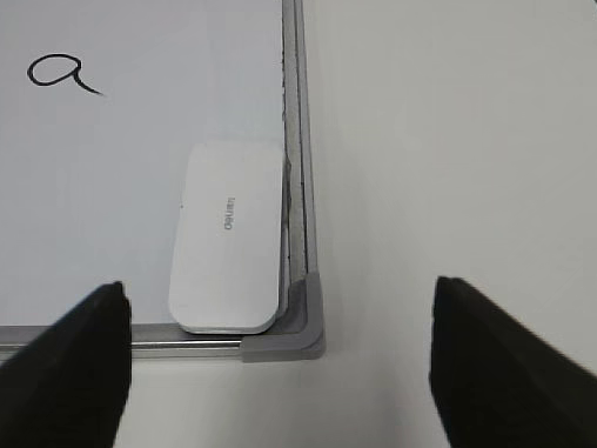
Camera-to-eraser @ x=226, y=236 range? 338 mm.
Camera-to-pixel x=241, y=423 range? 309 mm.
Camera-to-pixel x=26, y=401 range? 76 mm.
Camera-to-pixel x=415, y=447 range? 304 mm.
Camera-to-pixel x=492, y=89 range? 441 mm.
